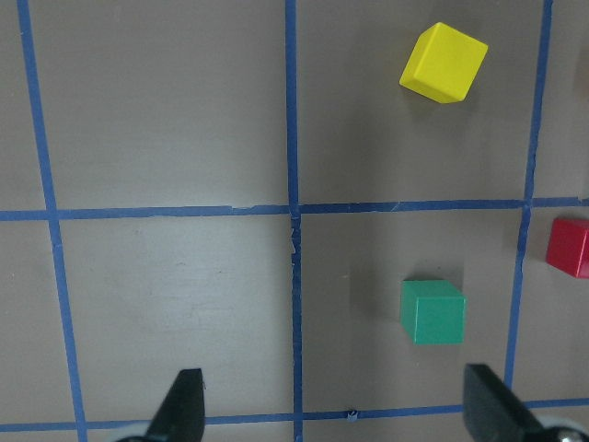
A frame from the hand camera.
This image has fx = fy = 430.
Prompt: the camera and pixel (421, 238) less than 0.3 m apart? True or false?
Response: false

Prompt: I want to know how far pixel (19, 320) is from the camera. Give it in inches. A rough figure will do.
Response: approx. 17 in

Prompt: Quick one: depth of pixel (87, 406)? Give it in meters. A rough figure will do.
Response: approx. 0.47 m

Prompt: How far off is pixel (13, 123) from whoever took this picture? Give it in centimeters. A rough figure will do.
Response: approx. 40 cm

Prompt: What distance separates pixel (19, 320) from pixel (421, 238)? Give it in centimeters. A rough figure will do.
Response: approx. 42 cm

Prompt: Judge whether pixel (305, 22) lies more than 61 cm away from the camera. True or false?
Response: false

